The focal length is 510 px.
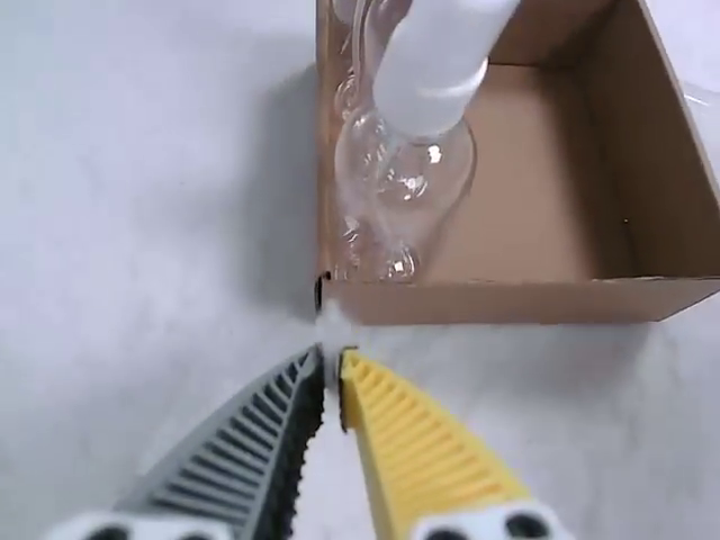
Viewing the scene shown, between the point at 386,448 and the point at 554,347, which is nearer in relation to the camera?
the point at 386,448

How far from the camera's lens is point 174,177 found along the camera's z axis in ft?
0.787

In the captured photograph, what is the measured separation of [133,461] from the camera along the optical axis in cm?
18.8

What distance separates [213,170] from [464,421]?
0.160 metres

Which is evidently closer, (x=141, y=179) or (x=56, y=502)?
(x=56, y=502)

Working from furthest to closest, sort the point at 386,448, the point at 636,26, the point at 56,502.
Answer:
1. the point at 636,26
2. the point at 56,502
3. the point at 386,448

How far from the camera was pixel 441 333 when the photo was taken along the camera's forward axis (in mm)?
214

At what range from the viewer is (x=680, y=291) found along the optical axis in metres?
0.190

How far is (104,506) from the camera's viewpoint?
182mm

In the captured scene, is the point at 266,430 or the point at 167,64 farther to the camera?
the point at 167,64

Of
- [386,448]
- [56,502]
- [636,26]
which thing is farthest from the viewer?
[636,26]

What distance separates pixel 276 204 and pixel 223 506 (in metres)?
0.170

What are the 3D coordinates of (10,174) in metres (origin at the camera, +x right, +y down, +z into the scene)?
(-0.163, -0.046, 0.236)

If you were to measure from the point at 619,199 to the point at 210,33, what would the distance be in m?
0.231

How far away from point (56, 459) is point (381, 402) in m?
0.144

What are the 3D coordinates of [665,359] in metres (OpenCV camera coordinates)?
(0.127, 0.036, 0.213)

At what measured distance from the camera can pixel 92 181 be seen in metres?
0.237

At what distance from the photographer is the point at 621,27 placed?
24.8cm

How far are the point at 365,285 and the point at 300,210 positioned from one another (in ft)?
0.242

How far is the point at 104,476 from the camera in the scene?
0.610 ft

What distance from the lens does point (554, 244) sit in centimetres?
23.9

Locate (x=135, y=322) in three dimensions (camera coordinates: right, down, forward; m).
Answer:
(-0.093, 0.020, 0.210)

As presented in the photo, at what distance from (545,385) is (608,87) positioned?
0.522 feet
